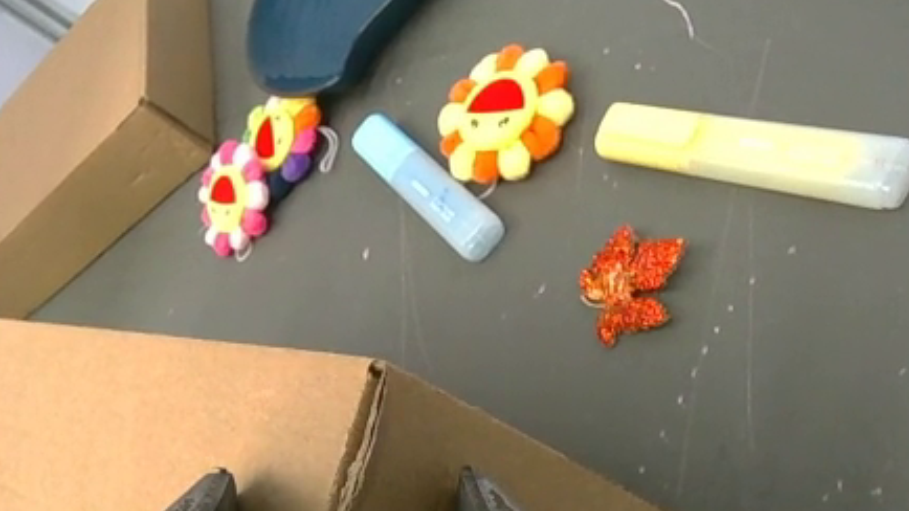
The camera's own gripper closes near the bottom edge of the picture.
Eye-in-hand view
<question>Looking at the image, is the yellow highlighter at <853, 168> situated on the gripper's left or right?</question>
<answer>right</answer>
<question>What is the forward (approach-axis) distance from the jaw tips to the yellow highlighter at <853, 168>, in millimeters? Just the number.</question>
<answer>140</answer>
